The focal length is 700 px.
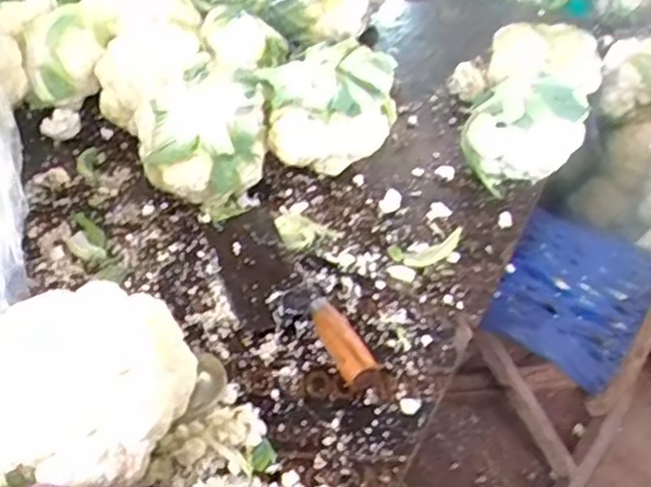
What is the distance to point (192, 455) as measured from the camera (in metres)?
0.57

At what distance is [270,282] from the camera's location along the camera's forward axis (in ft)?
2.43

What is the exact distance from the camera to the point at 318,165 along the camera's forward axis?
90.9 centimetres

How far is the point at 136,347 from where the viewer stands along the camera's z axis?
519 mm

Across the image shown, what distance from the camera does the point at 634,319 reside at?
0.88 meters

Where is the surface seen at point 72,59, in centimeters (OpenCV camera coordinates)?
(-34.8, -25.3, 95.8)

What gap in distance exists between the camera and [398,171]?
984mm

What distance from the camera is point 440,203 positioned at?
922mm

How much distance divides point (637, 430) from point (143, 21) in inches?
39.13

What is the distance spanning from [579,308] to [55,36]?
79.8cm

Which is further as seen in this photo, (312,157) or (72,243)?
(312,157)

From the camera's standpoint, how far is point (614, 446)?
44.26 inches

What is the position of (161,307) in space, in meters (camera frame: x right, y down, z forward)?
(-0.133, 0.052, 0.566)

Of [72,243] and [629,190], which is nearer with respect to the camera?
[72,243]

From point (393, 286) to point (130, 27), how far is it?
560mm

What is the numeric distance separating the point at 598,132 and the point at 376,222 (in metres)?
1.04

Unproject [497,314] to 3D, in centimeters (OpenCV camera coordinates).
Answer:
(23.1, 9.6, 93.4)

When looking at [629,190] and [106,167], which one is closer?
[106,167]

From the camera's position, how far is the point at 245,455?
1.900 feet

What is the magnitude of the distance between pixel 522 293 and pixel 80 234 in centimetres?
56.9

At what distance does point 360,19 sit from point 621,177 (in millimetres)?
610

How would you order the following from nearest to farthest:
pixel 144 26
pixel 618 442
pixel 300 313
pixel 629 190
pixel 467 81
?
pixel 300 313 → pixel 144 26 → pixel 618 442 → pixel 467 81 → pixel 629 190

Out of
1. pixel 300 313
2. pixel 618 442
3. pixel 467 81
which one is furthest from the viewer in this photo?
pixel 467 81
